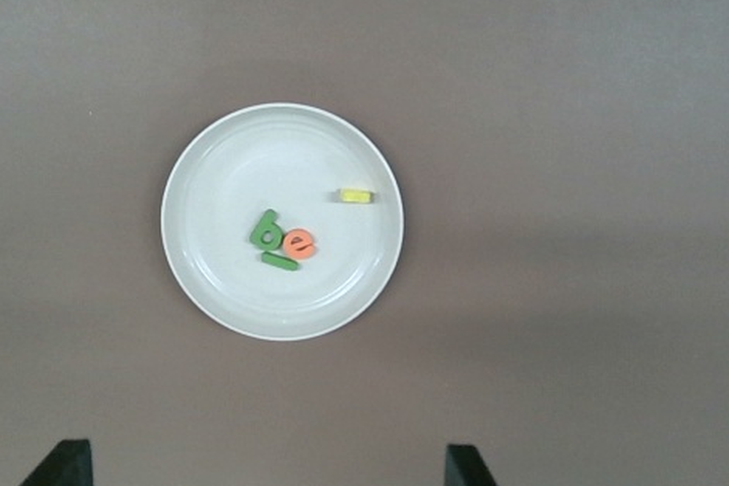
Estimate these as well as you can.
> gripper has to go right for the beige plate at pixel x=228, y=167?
nope
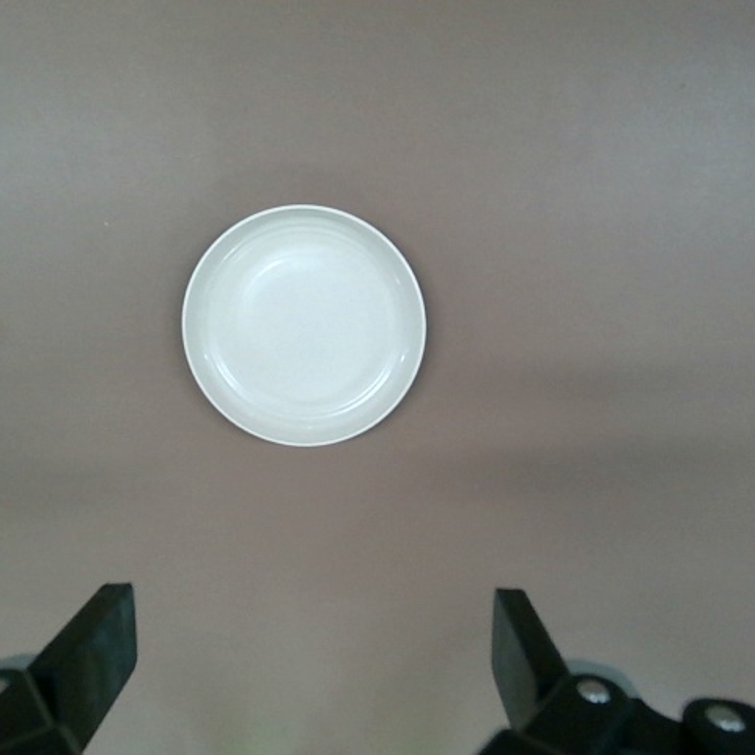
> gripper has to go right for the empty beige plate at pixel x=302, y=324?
nope
